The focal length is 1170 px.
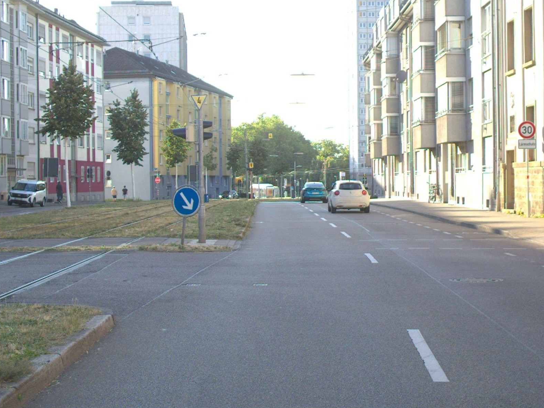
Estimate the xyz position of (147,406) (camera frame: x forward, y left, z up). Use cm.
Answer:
(785, 83, -134)

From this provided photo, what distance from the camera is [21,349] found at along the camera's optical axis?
9.46 metres

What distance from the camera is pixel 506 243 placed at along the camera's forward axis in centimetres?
2772

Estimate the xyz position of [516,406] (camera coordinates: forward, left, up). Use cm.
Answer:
(794, -166, -137)

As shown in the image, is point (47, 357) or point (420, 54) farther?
point (420, 54)

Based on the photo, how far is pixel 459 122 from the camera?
53352 mm

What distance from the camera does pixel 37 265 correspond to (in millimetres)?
19937

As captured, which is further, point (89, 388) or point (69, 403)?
point (89, 388)

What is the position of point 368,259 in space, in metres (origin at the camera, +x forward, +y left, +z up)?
(22.01, -1.81, -1.03)

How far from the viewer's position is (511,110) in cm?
4531

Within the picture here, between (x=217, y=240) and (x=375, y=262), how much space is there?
800 centimetres

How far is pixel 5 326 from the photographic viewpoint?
438 inches

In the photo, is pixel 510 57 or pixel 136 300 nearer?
pixel 136 300

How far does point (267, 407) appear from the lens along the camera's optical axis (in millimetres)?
7876

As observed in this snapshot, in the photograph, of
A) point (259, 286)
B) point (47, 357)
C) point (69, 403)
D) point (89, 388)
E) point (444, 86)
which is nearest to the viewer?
point (69, 403)

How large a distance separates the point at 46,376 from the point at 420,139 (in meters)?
69.3

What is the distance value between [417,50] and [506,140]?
31199 millimetres

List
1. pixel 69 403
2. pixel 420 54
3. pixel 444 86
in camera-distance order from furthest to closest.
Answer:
pixel 420 54 > pixel 444 86 > pixel 69 403

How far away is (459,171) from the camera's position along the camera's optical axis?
58698 millimetres

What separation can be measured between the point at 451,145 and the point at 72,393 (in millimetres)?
54677

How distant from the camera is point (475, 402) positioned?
26.6 feet

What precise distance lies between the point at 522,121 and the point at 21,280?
3061 cm

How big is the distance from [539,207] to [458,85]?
1393 cm
